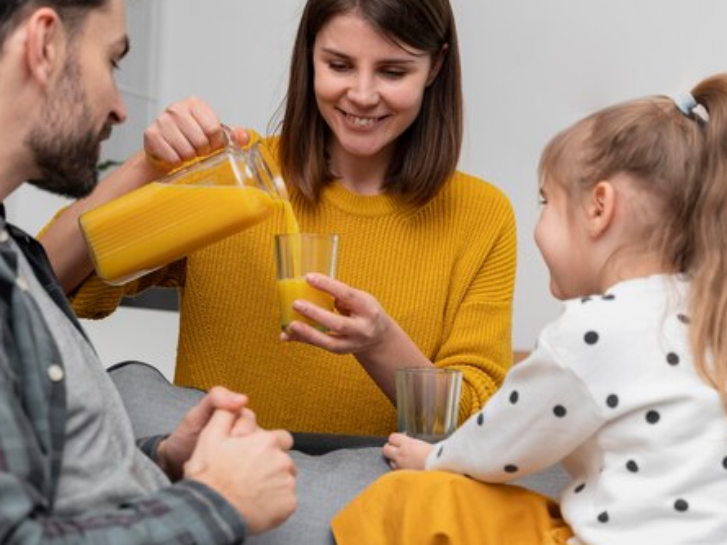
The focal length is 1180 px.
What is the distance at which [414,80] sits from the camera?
6.25ft

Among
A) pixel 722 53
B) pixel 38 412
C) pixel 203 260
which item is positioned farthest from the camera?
pixel 722 53

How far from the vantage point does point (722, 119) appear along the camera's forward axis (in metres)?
1.36

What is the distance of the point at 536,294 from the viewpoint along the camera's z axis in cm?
432

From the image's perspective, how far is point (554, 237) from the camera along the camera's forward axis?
1407 millimetres

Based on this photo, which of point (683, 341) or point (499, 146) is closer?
point (683, 341)

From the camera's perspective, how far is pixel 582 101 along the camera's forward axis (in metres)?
4.31

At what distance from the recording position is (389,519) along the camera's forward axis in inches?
51.9

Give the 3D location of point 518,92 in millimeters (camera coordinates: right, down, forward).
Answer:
(587, -682, 4457)

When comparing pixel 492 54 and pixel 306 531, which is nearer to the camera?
pixel 306 531

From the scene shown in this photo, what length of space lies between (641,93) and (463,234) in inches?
90.4

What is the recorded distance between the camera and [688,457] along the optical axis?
3.93 feet

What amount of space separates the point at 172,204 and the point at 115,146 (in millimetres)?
2791

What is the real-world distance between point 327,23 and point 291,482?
39.6 inches

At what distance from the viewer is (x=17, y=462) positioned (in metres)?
0.92

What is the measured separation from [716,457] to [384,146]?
99cm

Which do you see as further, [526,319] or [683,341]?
[526,319]

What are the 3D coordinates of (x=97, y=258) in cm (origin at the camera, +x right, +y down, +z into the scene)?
(-35, -2, 155)

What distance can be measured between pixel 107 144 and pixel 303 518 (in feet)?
9.99

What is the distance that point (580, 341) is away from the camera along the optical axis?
1.22 metres

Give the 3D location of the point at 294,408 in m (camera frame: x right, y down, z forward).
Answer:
(-0.12, 0.23, 2.00)

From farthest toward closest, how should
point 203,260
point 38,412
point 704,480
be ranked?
point 203,260
point 704,480
point 38,412

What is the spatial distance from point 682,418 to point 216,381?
3.23ft
